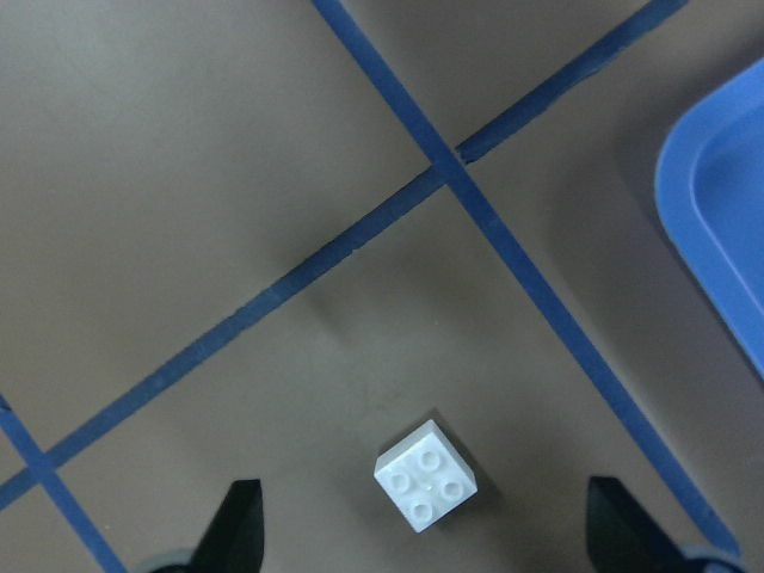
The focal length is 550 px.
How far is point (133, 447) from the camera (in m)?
0.25
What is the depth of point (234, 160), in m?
0.24
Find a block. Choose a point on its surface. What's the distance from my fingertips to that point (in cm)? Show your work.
Where the fingertips would meet: at (427, 487), depth ≈ 16.0 cm
Block: at (426, 474), depth ≈ 23.0 cm
Ahead = object depth − fingertip depth = 23.0 − 16.0 = 7.0 cm
Right of the fingertips ≈ 0.5 cm
Down from the fingertips ≈ 2.0 cm
Straight-line distance = √(ahead² + right² + down²) = √(7.0² + 0.5² + 2.0²) = 7.3 cm
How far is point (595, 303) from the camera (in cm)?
23.4
